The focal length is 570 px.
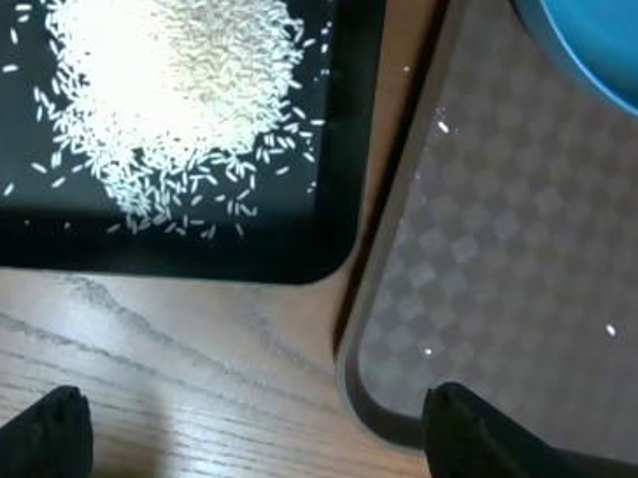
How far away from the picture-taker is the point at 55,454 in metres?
0.078

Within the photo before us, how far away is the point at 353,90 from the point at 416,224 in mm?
76

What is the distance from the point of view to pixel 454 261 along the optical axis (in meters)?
0.298

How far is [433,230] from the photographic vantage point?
292 mm

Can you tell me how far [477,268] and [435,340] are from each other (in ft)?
0.140

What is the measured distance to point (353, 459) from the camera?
31.4cm

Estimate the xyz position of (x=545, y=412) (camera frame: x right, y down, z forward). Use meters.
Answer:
(0.122, 0.094, 0.330)

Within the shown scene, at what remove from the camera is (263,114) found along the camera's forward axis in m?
0.259

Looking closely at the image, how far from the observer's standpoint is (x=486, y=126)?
0.941ft

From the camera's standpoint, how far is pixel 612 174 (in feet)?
1.012

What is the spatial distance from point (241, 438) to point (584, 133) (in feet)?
0.766

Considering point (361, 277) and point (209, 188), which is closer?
point (209, 188)

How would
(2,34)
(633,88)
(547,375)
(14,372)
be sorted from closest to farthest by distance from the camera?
(2,34), (14,372), (633,88), (547,375)

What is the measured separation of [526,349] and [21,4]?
29.9cm

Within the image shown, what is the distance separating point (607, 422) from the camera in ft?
1.118

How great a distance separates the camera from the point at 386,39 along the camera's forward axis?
269 millimetres

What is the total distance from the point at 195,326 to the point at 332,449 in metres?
0.101

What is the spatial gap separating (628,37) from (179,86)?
0.220m

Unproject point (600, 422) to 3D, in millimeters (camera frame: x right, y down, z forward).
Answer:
(155, 102, 339)

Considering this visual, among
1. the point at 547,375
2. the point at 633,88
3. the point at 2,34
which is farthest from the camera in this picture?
the point at 547,375

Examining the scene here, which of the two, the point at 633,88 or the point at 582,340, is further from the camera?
the point at 582,340

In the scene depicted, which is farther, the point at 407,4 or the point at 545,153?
the point at 545,153

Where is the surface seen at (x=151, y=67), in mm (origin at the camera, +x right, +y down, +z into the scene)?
(-74, -76, 243)
